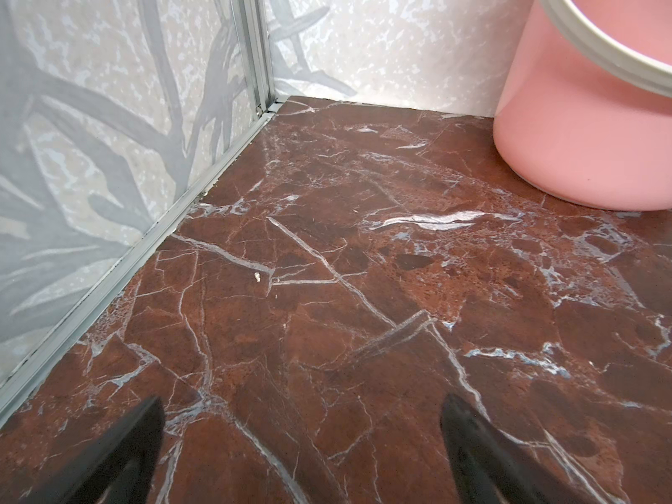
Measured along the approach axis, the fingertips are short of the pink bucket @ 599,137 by 15 cm.
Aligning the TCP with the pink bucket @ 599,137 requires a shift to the right.
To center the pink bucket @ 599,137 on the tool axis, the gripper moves 21 cm to the right and 7 cm up.
